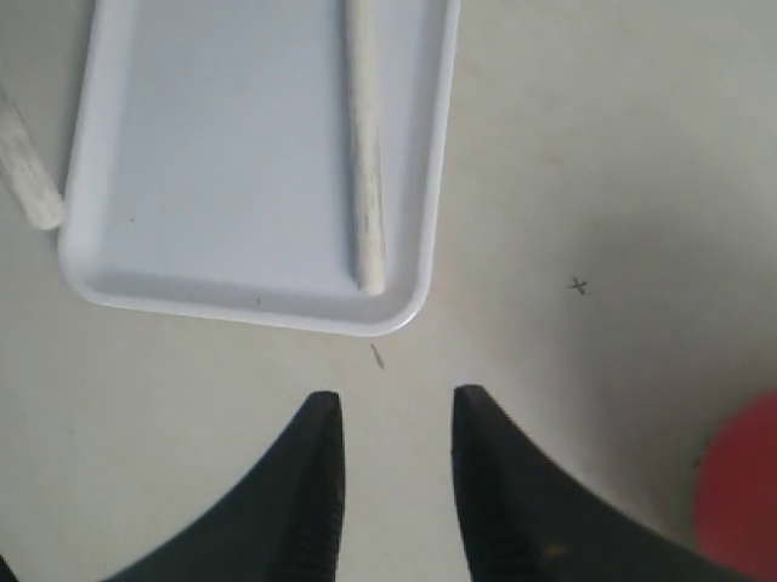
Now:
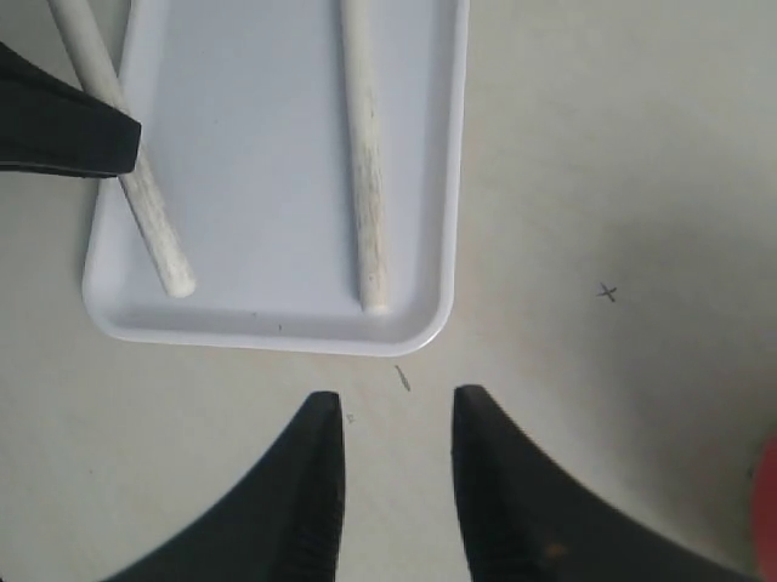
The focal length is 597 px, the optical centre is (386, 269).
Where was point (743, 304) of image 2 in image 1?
[705, 305]
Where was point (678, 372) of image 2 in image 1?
[638, 366]
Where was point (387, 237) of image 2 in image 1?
[370, 218]
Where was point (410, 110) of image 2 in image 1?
[400, 90]
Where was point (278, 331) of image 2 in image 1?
[257, 305]
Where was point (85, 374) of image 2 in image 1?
[61, 336]
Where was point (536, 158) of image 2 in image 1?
[520, 148]
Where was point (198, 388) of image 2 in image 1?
[175, 357]
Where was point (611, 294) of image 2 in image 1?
[581, 287]
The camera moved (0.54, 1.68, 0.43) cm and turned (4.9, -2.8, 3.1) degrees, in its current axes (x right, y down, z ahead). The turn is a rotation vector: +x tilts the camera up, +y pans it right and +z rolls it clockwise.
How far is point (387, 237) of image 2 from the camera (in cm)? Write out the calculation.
In image 1: (370, 218)
Lens distortion: small
With the camera's turn undone = (370, 218) rotated by (-4.9, 2.8, -3.1) degrees = (398, 269)
Parallax in y = 269 - 237 = 32 px
Pixels from centre = 269 - 269 = 0 px
Depth = (focal length * move down - pixels from centre * move ahead) / parallax = (597 * 1.68 - 0 * 0.43) / 32 = (1002.96 - 0) / 32 = 1002.96 / 32 = 31.3 cm
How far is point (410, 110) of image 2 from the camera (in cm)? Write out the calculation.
In image 1: (400, 90)
Lens distortion: small
With the camera's turn undone = (400, 90) rotated by (-4.9, 2.8, -3.1) degrees = (420, 143)
Parallax in y = 143 - 110 = 33 px
Pixels from centre = 143 - 269 = -126 px
Depth = (focal length * move down - pixels from centre * move ahead) / parallax = (597 * 1.68 - (-126) * 0.43) / 33 = (1002.96 - (-54.18)) / 33 = 1057.14 / 33 = 32.0 cm
